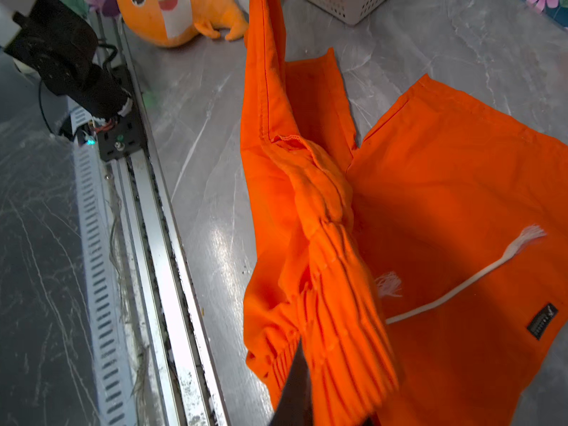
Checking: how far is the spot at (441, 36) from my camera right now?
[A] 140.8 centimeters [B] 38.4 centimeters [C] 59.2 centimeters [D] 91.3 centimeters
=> B
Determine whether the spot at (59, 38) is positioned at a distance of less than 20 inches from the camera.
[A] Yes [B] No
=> A
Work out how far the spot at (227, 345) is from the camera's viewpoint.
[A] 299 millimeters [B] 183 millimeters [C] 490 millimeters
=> A
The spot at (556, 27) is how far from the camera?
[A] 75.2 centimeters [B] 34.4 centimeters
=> B
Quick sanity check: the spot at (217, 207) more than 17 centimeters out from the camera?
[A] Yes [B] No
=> A
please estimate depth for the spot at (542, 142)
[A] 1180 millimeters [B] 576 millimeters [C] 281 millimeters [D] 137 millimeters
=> C
